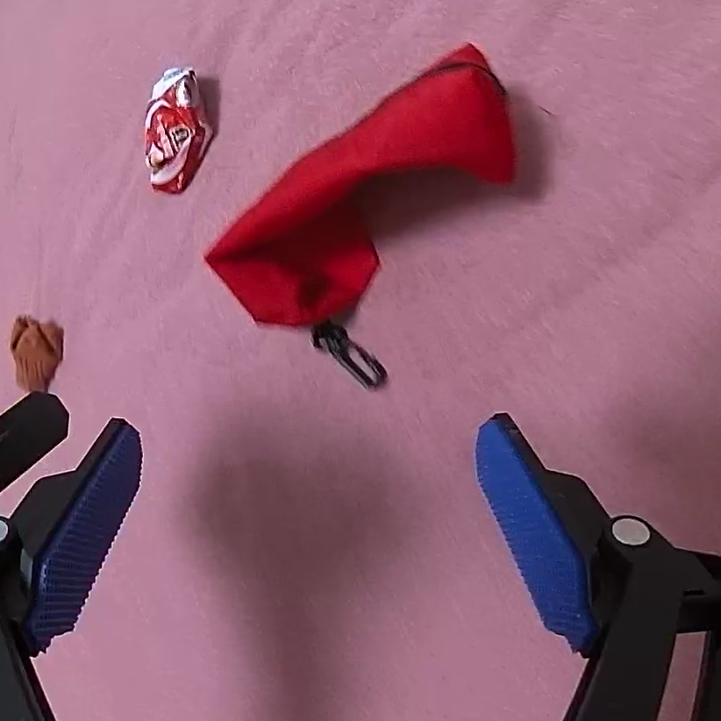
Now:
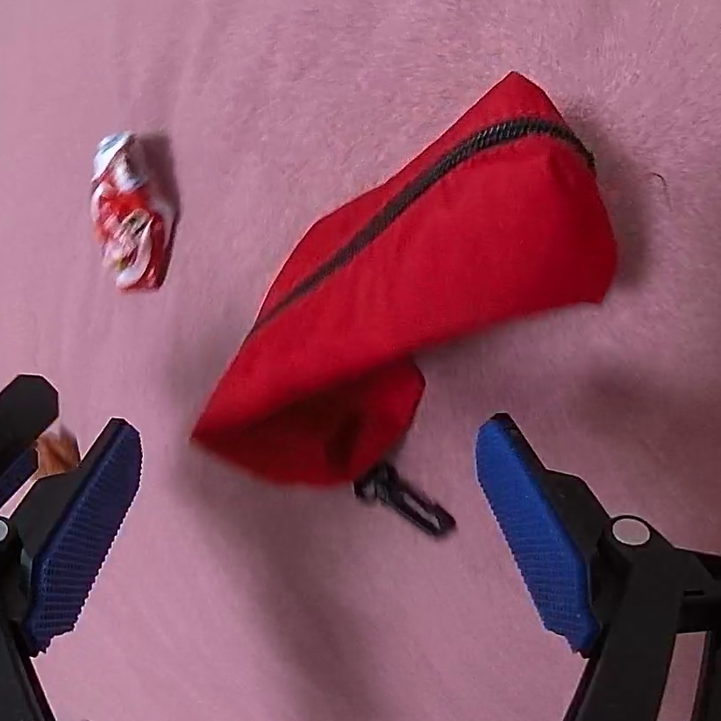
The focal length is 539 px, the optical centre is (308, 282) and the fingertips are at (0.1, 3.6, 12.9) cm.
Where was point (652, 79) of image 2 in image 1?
[566, 73]
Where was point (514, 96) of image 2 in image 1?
[464, 53]
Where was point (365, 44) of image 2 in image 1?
[382, 33]
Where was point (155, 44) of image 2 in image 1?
[224, 10]
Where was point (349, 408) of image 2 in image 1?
[317, 270]
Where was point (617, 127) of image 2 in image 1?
[538, 100]
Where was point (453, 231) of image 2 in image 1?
[411, 113]
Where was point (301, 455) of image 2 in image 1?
[276, 292]
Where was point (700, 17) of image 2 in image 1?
[608, 39]
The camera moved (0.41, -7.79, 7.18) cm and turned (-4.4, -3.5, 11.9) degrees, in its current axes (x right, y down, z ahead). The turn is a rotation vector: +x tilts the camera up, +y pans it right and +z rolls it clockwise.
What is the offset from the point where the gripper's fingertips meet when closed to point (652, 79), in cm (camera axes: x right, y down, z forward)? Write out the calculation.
In image 1: (566, 73)
Lens distortion: too large to triangulate
Depth ≈ 13.6 cm
Right of the camera ≈ 10.9 cm
Down from the camera ≈ -6.4 cm
Offset = (right, down, depth) - fingertips = (10.9, -6.4, 13.6) - (0.1, 3.6, 12.9) = (10.8, -10.0, 0.7) cm
Would closing now pinch that exact spot? no
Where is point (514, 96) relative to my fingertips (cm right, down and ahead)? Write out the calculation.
In image 1: (464, 53)
Lens distortion: too large to triangulate
Depth ≈ 12.1 cm
Right of the camera ≈ 5.1 cm
Down from the camera ≈ -4.6 cm
Offset = (right, down, depth) - fingertips = (5.1, -4.6, 12.1) - (0.1, 3.6, 12.9) = (5.0, -8.2, -0.8) cm
Would closing now pinch that exact spot? no
